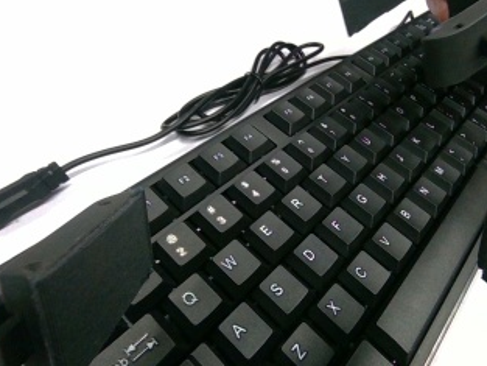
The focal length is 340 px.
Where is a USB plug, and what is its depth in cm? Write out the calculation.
Pixel: (7, 203)
Opposite edges: (1, 191), (14, 217)
Span in pixels = √((14 − 1)² + (217 − 191)²) = 29 px
True span ≈ 1.2 cm
Distance from the camera = focal length × true span ÷ span in pixels = 340 × 1.2 ÷ 29 = 14.1 cm
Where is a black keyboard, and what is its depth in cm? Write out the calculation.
Pixel: (318, 212)
Opposite edges: (196, 148), (466, 283)
Span in pixels = √((466 − 196)² + (283 − 148)²) = 302 px
True span ≈ 13.1 cm
Distance from the camera = focal length × true span ÷ span in pixels = 340 × 13.1 ÷ 302 = 14.7 cm
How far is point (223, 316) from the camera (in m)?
0.115
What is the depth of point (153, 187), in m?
0.140
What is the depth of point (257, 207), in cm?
14.0
